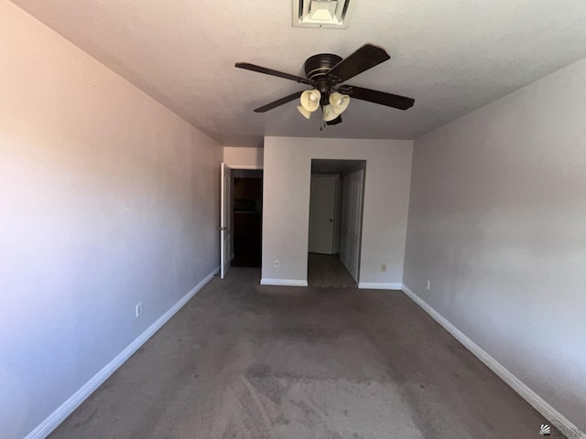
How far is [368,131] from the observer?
341cm

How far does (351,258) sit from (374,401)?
3174mm

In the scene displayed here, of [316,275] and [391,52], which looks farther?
[316,275]

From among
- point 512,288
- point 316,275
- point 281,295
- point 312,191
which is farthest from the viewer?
point 312,191

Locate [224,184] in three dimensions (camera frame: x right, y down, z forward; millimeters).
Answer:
(-1149, -594, 4277)

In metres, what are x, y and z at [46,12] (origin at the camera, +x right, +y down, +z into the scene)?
(-1.26, -1.06, 1.30)

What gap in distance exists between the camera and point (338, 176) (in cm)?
633

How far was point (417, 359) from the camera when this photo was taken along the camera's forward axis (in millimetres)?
2309

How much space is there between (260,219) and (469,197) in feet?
20.3

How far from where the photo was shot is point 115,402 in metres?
1.74

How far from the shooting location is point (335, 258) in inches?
240

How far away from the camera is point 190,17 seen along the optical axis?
1.31 metres

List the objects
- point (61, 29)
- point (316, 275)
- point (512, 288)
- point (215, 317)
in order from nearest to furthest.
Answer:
1. point (61, 29)
2. point (512, 288)
3. point (215, 317)
4. point (316, 275)

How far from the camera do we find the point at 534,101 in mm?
1919

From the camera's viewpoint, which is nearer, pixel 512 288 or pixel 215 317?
pixel 512 288

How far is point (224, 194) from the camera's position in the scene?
4352mm

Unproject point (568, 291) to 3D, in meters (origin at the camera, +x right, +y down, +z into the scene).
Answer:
(1.78, 0.47, 1.64)

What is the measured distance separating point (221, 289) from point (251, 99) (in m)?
2.72

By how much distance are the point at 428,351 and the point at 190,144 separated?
11.8 feet

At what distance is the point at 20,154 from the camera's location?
1315mm

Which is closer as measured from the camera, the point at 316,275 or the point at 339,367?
the point at 339,367

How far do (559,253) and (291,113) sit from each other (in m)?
2.54

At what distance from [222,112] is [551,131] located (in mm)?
2806
